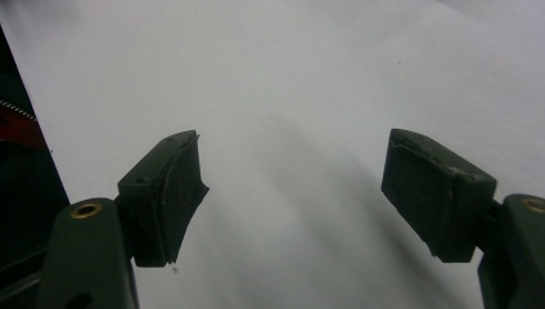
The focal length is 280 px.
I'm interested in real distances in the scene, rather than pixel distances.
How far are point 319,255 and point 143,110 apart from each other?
0.139 meters

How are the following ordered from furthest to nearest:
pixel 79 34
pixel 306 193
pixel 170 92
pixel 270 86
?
pixel 79 34 > pixel 170 92 > pixel 270 86 > pixel 306 193

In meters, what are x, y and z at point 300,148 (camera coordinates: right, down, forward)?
(0.014, -0.003, 0.138)

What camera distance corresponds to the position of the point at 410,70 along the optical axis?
13.7cm

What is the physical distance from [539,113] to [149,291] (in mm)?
188

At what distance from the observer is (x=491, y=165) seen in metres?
0.112

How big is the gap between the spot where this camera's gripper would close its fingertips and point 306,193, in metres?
0.021

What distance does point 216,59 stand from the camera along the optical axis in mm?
177

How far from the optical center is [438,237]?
7.4 cm

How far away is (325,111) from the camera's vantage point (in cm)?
14.2

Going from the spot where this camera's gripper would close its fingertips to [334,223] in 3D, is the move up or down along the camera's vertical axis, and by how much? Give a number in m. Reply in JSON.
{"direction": "down", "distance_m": 0.023}

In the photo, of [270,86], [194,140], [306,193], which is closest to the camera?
[194,140]

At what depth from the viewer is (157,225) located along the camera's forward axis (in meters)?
0.071

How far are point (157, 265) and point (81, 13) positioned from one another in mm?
264

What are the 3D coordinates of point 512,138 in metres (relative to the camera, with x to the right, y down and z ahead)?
(0.098, -0.006, 0.113)

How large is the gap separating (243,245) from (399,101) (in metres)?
0.099

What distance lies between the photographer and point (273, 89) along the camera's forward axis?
15.6 cm

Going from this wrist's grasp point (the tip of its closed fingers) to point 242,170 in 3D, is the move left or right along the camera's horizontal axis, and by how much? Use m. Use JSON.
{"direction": "left", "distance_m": 0.024}

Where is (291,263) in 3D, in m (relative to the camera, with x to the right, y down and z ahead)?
(0.008, 0.046, 0.119)

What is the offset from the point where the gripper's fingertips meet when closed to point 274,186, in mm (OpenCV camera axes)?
(-8, 9, 22)

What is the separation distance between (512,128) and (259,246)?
118 mm

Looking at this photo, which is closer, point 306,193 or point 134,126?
point 306,193

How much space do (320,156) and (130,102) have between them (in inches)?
5.23

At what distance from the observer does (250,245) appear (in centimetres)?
12.7

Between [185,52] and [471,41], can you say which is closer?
[471,41]

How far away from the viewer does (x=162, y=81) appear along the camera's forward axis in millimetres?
183
